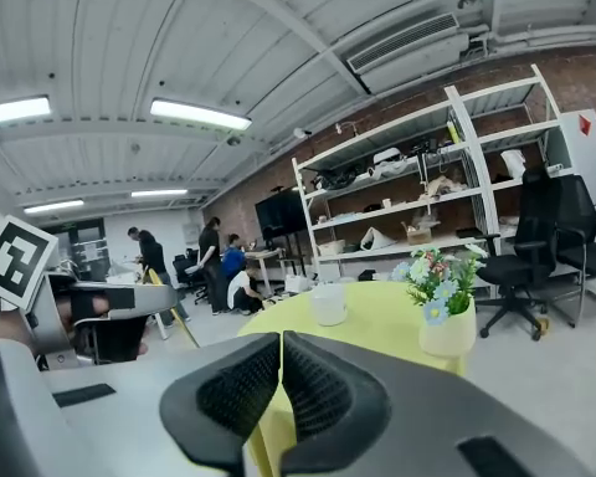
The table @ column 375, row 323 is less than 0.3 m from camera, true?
Nope

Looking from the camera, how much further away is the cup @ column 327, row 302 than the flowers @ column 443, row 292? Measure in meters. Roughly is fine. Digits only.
0.2

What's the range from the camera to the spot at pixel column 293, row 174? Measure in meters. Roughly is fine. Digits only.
3.6

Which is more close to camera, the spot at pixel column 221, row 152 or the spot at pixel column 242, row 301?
spot at pixel column 242, row 301

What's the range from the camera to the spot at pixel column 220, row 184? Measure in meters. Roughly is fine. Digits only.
5.0

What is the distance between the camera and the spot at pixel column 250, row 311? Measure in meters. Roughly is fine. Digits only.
2.8

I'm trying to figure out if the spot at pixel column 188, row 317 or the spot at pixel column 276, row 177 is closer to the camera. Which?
spot at pixel column 188, row 317

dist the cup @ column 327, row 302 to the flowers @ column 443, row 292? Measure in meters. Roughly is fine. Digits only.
0.3

